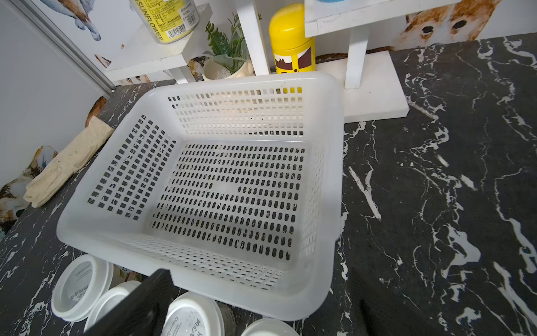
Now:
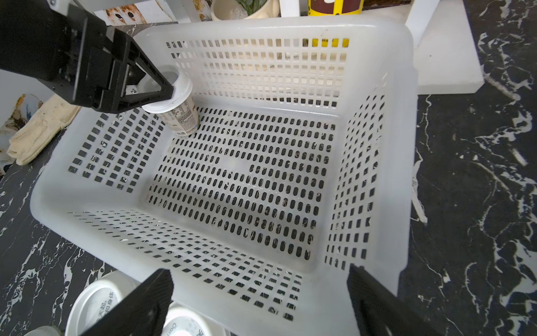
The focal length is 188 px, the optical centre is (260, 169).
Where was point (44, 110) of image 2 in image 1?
[59, 158]
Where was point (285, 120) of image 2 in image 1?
[265, 148]
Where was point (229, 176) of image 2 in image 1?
[221, 198]
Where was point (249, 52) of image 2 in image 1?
[232, 100]
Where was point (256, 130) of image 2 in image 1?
[242, 159]
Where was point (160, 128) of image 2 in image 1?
[162, 163]
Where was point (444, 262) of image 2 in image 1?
[397, 248]
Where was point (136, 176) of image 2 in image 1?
[141, 206]
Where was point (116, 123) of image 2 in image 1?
[126, 162]
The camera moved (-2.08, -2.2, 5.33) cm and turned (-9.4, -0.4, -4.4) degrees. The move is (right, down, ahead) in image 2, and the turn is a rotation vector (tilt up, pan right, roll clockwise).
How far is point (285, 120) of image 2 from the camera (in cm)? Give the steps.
In image 1: (265, 148)
Lens distortion: small
Without the rotation = (265, 148) rotated by (9.4, 0.4, 4.4) degrees = (269, 116)
Disparity in x = 269 - 285 = -16 px
Pixels from centre = 269 - 260 = 9 px
Depth = (focal length * move right - pixels from centre * move ahead) / disparity = (188 * (-2.08) - 9 * 5.33) / (-16) = (-391.04 - 47.97) / (-16) = -439.01 / (-16) = 27.4 cm
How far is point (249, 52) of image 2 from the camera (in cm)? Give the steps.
In image 1: (232, 100)
Lens distortion: small, but non-square pixels can throw off triangulation
Depth ~ 24.5 cm
